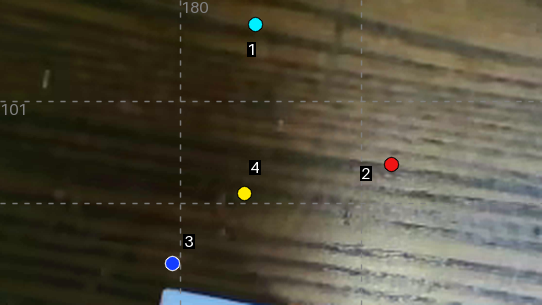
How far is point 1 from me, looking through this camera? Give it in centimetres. about 11 cm
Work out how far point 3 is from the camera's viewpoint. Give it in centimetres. about 11 cm
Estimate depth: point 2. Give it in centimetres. about 11 cm
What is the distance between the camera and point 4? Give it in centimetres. about 11 cm
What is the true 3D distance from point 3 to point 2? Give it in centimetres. about 4 cm
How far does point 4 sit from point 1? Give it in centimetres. about 3 cm
